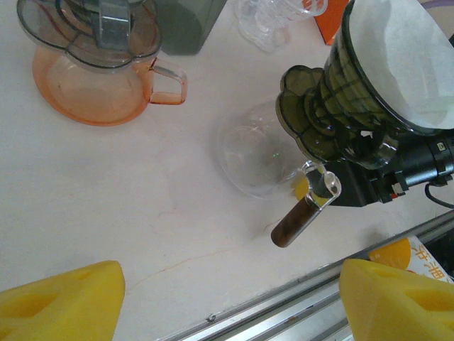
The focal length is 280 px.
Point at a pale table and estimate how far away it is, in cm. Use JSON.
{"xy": [106, 189], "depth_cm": 25.1}
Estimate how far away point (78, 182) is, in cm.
24.3
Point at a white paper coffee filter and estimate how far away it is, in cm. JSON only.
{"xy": [404, 64], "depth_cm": 17.2}
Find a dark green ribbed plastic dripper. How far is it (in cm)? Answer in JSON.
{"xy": [333, 92], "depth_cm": 20.6}
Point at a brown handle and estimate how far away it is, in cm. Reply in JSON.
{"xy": [295, 222], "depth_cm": 25.9}
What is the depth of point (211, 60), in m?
0.353
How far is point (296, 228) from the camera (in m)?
0.261
